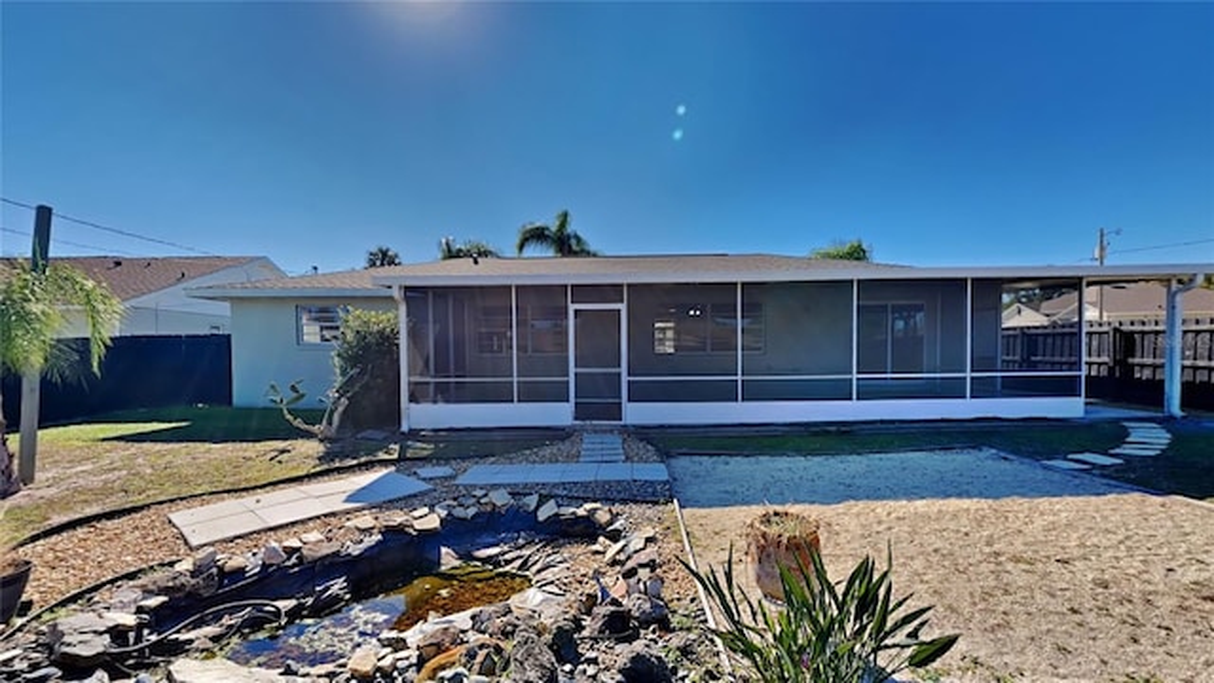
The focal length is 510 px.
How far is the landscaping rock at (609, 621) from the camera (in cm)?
308.8
